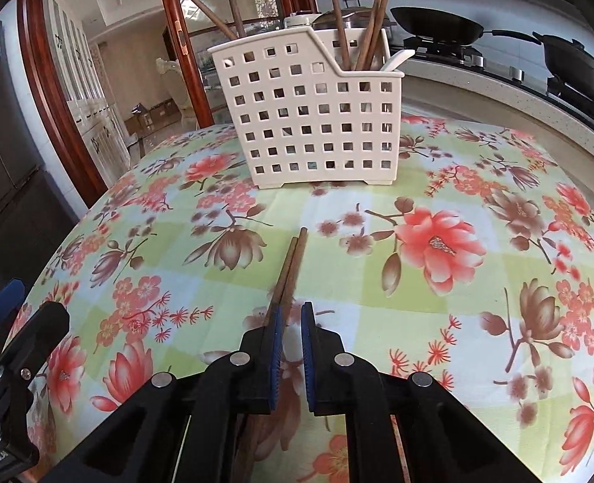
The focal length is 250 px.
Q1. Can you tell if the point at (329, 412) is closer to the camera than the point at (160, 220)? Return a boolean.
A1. true

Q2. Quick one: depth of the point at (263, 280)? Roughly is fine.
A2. 17 centimeters

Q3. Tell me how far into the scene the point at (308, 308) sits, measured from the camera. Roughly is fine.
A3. 12 centimeters

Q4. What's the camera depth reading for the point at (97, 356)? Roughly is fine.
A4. 14 centimeters

